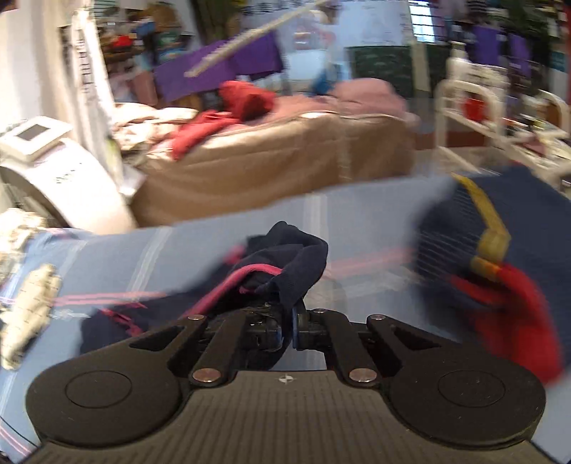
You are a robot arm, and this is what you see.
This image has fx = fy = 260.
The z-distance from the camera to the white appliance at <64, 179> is 798 mm.
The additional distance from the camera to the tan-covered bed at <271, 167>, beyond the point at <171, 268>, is 713 mm.
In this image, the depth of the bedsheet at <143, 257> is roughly 467 mm.
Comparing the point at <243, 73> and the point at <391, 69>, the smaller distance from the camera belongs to the point at <243, 73>.
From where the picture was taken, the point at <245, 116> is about 1133 mm away.
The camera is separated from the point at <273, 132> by 1046 mm.
